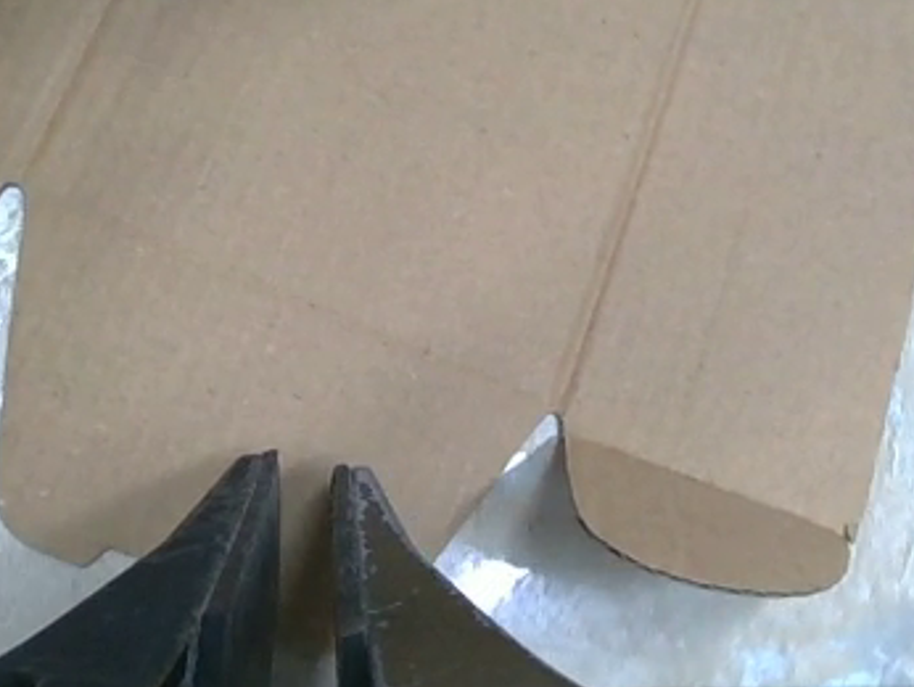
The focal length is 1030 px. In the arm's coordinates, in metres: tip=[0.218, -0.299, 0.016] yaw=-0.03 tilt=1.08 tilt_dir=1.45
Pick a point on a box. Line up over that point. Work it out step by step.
Box: at (455, 59)
Spot straight below the gripper: (302, 490)
Offset right in the picture ≈ 0.025 m
Offset up in the picture ≈ 0.072 m
Picture right, in the arm's axes = (cos(yaw), sin(yaw)) = (cos(-0.03), sin(-0.03)) = (1.000, -0.030)
Picture up, in the arm's axes = (-sin(yaw), cos(yaw)) = (0.030, 1.000)
Move = offset right × picture right + offset up × picture up = 0.025 × (1.000, -0.030) + 0.072 × (0.030, 1.000) = (0.027, 0.071) m
Target = tip + move = (0.218, -0.299) + (0.027, 0.071) = (0.245, -0.228) m
Distance to move = √(0.027² + 0.071²) = 0.076 m
Lined up to begin with (within 0.02 m)? 0.076 ≥ 0.02, so no
